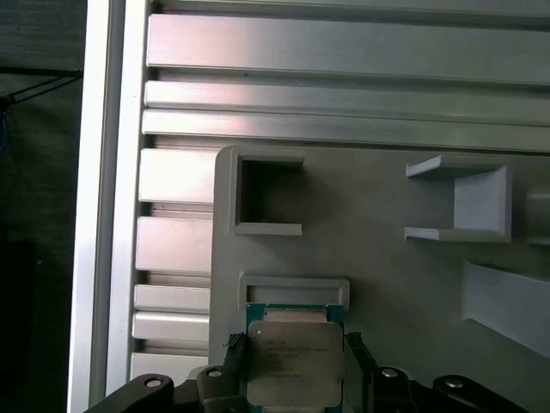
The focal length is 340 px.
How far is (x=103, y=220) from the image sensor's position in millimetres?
200

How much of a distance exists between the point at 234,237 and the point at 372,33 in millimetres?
143

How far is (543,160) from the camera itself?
7.51 inches

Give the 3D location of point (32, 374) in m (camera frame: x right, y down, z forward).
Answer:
(-0.732, 0.500, 1.024)

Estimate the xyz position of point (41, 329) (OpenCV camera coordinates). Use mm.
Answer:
(-705, 362, 1025)

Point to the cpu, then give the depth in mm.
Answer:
[296, 361], 149 mm

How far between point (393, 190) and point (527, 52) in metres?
0.115

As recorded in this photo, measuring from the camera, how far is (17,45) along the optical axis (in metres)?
1.075

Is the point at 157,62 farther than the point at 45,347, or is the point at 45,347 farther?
the point at 45,347

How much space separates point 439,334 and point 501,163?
0.099 metres

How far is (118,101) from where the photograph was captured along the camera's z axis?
0.661ft

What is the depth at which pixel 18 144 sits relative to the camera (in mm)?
1049

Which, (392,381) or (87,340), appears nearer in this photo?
(392,381)

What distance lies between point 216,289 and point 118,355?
0.240 ft

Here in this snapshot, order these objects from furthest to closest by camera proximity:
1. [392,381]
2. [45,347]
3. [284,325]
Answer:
[45,347], [284,325], [392,381]

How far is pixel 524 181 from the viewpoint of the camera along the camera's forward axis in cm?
19.1

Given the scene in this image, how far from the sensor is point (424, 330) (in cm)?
19.0

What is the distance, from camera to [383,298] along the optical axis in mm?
190
